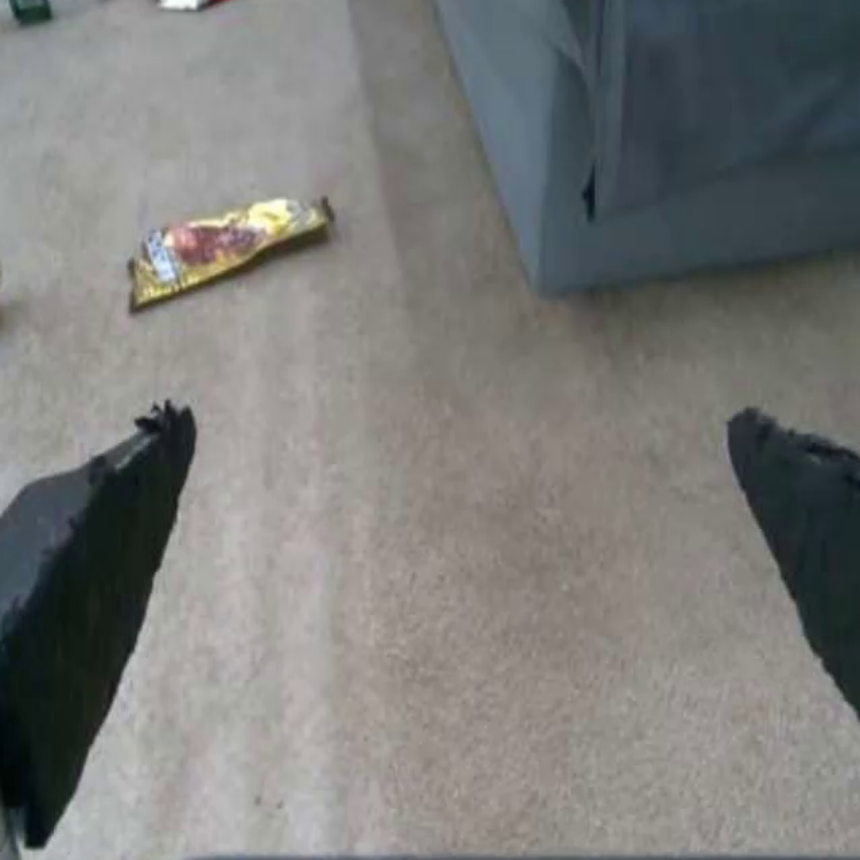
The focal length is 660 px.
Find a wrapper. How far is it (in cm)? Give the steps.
Location: (228, 248)
Edge pixels: (128, 276), (327, 203)
Apparent span = √((327 - 128)² + (276 - 203)²) = 212 px
Real span ≈ 20.1 cm
Depth = focal length × real span / apparent span = 660 × 20.1 / 212 = 62.6 cm
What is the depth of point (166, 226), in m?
0.687
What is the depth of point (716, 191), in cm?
53.8
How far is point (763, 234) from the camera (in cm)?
57.6
